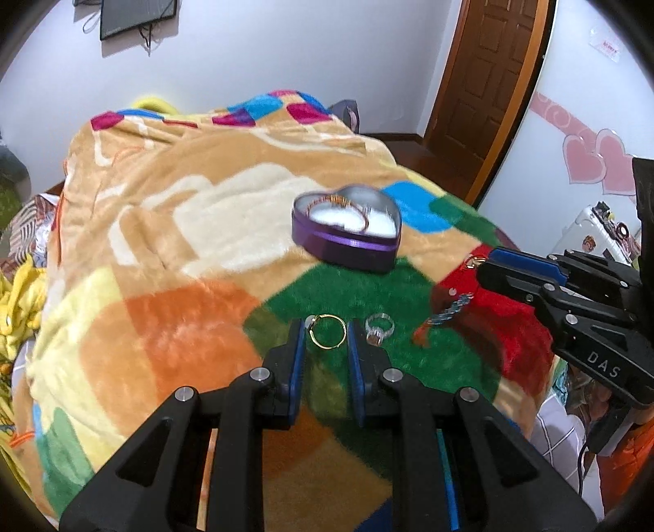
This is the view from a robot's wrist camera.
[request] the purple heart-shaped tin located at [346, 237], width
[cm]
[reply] To grasp the purple heart-shaped tin located at [346, 237], the gripper must open about 9.2 cm.
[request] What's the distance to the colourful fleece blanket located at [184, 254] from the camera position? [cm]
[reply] The colourful fleece blanket located at [184, 254] appears at a camera distance of 20.1 cm.
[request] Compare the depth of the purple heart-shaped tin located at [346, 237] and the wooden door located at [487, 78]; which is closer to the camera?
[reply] Comparing how far the purple heart-shaped tin located at [346, 237] and the wooden door located at [487, 78] are from the camera, the nearer is the purple heart-shaped tin.
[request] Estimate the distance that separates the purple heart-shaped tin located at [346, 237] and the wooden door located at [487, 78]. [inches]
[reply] distance from the purple heart-shaped tin located at [346, 237] to the wooden door located at [487, 78] is roughly 76.0 in
